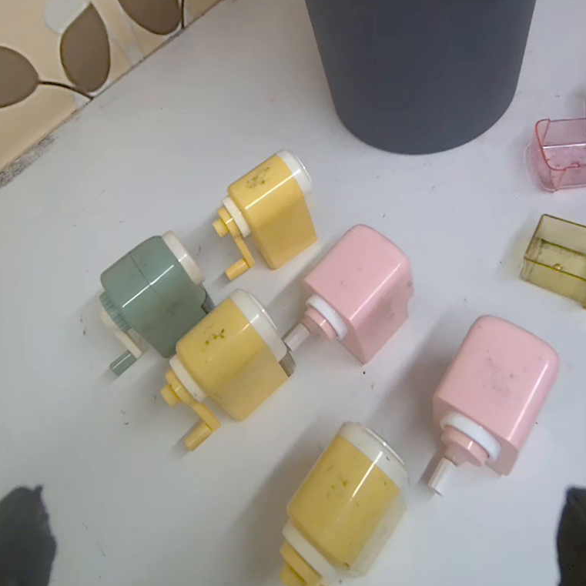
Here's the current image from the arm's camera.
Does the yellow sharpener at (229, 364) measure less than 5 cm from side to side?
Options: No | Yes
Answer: No
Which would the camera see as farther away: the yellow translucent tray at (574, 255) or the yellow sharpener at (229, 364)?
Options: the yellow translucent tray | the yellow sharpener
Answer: the yellow translucent tray
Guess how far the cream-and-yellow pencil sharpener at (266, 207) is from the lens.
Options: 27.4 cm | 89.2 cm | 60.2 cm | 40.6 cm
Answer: 40.6 cm
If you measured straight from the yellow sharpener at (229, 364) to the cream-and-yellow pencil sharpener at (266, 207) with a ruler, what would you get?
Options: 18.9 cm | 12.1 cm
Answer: 12.1 cm
